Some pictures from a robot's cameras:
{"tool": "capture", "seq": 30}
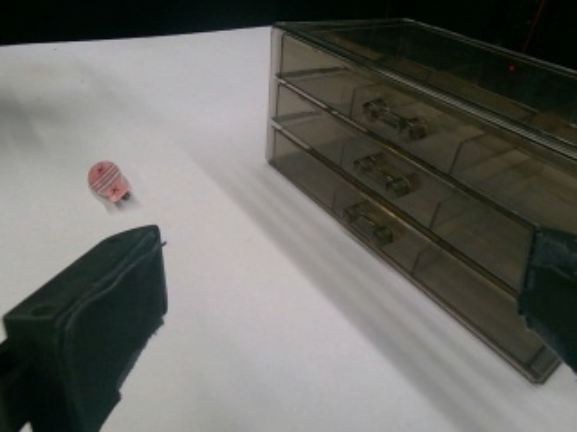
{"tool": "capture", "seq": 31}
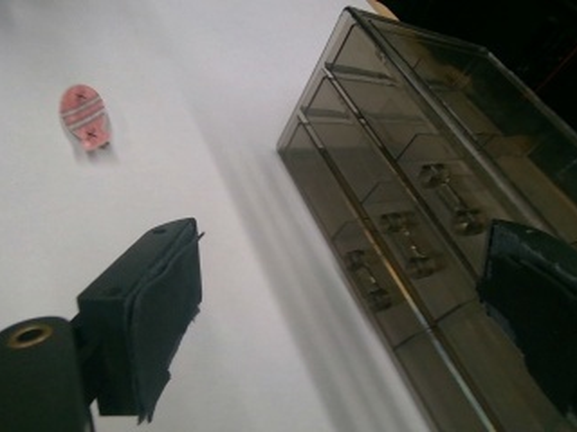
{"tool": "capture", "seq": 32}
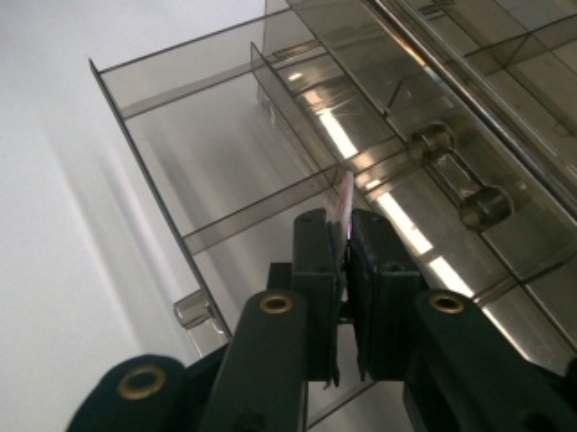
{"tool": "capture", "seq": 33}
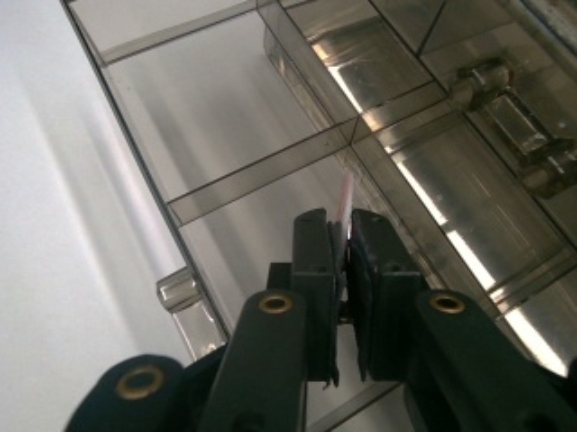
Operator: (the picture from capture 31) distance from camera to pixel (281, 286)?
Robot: Somewhere near 207 mm.
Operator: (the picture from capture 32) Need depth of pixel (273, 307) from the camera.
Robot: Close to 70 mm.
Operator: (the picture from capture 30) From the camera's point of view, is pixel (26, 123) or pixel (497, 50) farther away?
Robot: Pixel (26, 123) is the more distant one.
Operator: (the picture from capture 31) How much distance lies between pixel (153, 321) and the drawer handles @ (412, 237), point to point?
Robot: 141 mm or so.
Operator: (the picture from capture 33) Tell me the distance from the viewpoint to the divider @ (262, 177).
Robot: That's 171 mm.
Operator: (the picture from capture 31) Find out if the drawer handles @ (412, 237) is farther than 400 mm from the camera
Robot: No.
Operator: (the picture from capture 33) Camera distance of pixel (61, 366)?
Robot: The depth is 135 mm.
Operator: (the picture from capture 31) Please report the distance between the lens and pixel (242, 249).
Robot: I'd estimate 212 mm.
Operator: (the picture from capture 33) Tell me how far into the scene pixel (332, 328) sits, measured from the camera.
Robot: The camera is 74 mm from pixel (332, 328).
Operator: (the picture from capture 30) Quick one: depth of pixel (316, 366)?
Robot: 178 mm from the camera.
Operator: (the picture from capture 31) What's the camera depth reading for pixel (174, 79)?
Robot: Estimated at 282 mm.
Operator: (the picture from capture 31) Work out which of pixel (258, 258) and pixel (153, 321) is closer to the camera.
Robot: Pixel (153, 321) sits closer.
